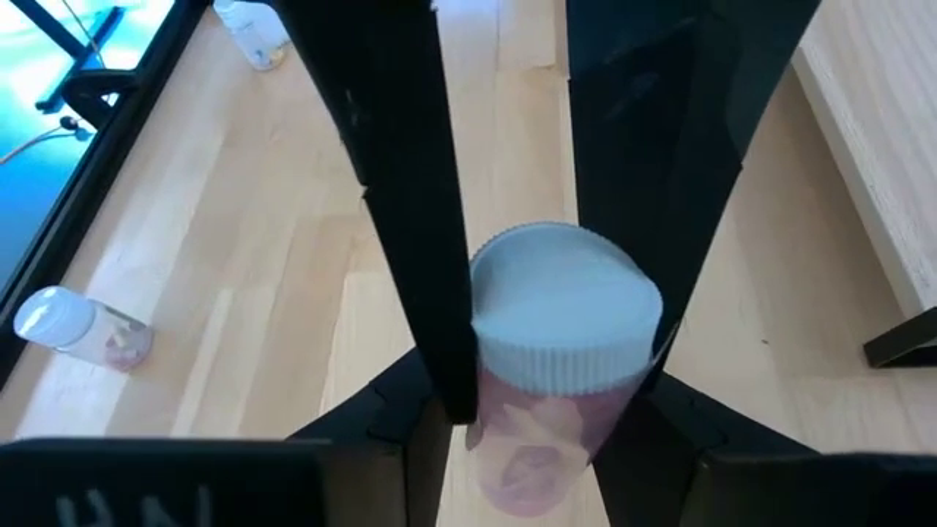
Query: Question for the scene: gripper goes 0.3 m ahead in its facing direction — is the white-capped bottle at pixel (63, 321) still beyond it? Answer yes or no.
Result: no
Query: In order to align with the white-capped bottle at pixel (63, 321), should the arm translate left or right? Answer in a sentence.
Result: Aligning the TCP with the white-capped bottle at pixel (63, 321) requires a shift to the left.
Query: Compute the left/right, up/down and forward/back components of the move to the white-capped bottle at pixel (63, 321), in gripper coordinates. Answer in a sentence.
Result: The gripper should go 0.245 m to the left, 0.065 m down and 0.145 m forward.
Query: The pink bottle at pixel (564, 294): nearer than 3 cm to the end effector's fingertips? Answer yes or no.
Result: no
